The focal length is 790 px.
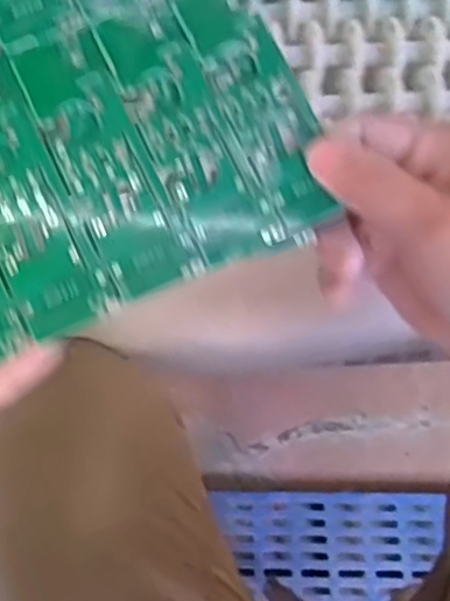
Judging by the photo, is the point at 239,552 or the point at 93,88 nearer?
the point at 93,88

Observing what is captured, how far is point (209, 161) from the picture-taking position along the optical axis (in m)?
0.295

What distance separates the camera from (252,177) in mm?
297

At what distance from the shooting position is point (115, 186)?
0.284m

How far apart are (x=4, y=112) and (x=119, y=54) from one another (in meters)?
0.050

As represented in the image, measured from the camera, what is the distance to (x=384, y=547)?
1.262 metres

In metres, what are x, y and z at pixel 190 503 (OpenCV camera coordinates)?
(-0.025, 0.142, 0.562)

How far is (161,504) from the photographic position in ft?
1.748

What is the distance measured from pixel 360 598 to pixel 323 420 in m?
0.278

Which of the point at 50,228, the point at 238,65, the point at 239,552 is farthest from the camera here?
the point at 239,552

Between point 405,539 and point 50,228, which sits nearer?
point 50,228

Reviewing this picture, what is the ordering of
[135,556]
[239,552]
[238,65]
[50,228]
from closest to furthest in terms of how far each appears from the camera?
[50,228] → [238,65] → [135,556] → [239,552]

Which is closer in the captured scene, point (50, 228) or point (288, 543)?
point (50, 228)

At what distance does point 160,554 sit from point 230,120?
317mm

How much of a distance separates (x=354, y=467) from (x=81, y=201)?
111.9 cm

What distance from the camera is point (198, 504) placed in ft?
1.871

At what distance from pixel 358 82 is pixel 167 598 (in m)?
0.334

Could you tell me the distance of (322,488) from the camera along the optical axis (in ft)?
4.283

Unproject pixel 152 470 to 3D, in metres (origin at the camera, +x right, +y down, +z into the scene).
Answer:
(-0.051, 0.115, 0.540)

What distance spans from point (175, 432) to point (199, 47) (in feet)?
1.127

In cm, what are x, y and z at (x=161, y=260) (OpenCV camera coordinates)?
(-2.3, -1.4, 28.2)

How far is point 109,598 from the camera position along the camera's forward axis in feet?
1.613

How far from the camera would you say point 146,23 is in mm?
299
